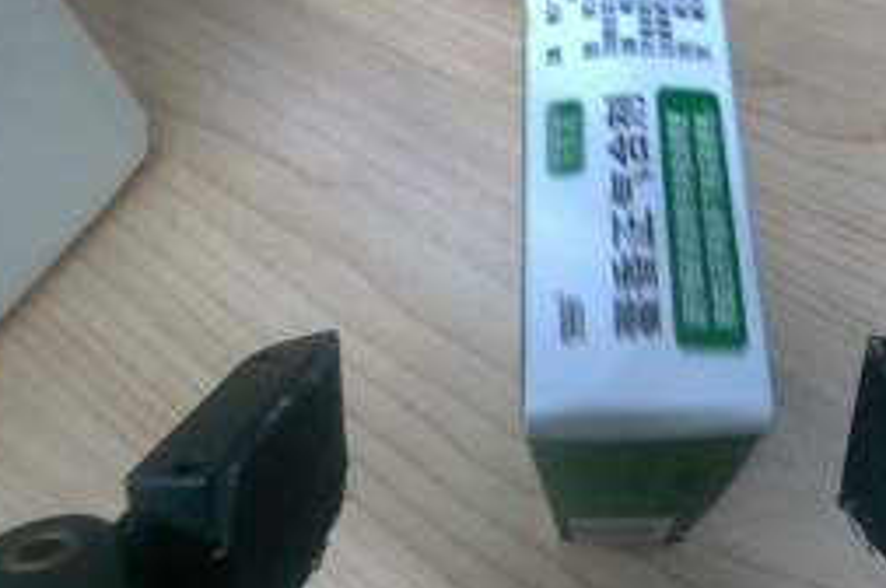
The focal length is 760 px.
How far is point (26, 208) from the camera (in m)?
0.183
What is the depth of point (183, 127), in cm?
21.9
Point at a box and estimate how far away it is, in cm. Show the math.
Position in the image: (639, 194)
Edges: (523, 238), (751, 238)
Size in pixels = 751 - 523 = 228 px
True size: about 2.7 cm
Distance = focal length * true size / size in pixels = 760 * 2.7 / 228 = 9.0 cm
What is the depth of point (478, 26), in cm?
22.6
